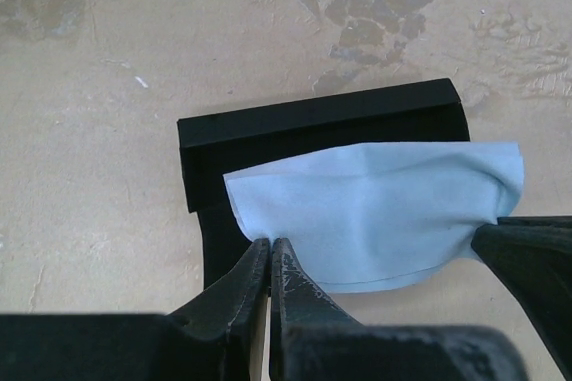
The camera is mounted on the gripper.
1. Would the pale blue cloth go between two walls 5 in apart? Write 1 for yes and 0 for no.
1
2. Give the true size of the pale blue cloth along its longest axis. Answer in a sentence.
I'd put the pale blue cloth at 4.6 in.
